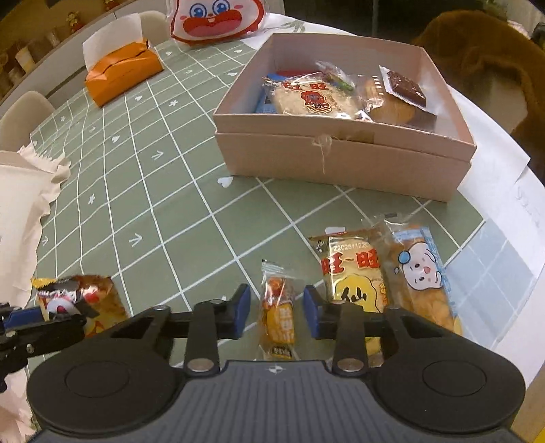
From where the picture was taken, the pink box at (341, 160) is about eighteen centimetres away.
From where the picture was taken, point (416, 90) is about twenty-one centimetres away.
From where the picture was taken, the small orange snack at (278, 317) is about fifteen centimetres away.
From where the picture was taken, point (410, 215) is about nineteen centimetres away.
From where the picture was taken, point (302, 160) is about nineteen centimetres away.
